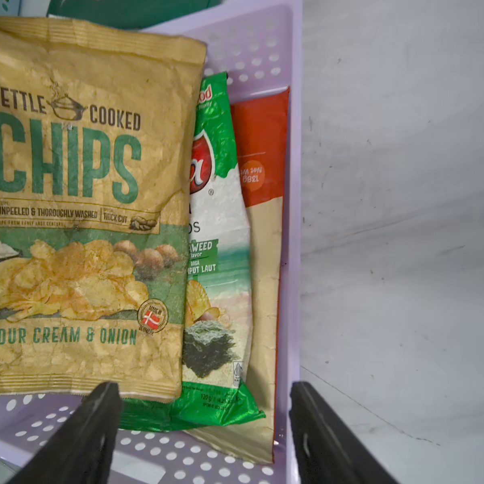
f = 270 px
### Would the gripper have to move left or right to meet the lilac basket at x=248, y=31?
The answer is right.

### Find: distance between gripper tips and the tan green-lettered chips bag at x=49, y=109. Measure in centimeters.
My estimate: 20.5cm.

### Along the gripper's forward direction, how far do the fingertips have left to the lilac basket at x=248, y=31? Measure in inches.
About 7.8in, forward only.

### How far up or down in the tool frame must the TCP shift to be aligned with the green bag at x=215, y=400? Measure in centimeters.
It's 10.9cm down in the gripper's frame.

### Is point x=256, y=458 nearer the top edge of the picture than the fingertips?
Nope.

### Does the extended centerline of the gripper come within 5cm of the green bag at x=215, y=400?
nope

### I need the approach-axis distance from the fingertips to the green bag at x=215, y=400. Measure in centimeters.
Something like 7.5cm.

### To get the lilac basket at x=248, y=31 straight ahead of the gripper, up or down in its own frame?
The gripper should go up.

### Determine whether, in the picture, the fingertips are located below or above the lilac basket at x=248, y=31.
In the picture, the fingertips are below the lilac basket at x=248, y=31.

